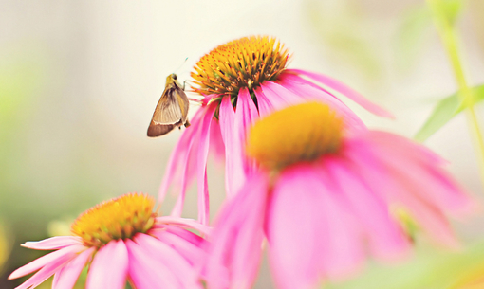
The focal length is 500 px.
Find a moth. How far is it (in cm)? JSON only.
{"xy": [170, 109], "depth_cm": 17.0}
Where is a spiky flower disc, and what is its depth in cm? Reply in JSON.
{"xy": [239, 65], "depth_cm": 15.9}
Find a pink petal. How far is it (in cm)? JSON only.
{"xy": [204, 164], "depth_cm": 13.8}
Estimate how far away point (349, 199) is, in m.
0.091
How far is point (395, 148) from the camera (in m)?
0.096
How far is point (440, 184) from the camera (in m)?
0.091
